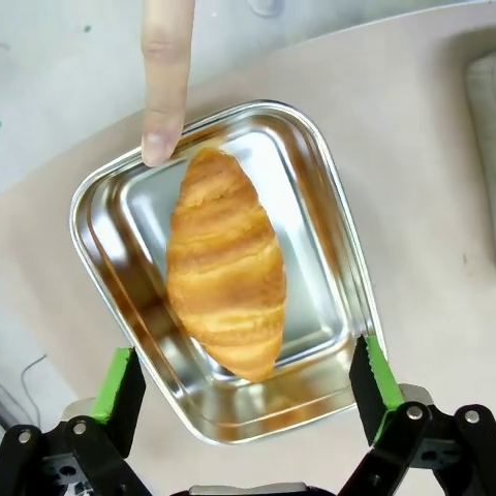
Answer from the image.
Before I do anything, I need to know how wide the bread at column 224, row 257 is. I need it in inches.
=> 2.4in or so.
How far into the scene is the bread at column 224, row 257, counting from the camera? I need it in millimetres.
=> Depth: 186mm.
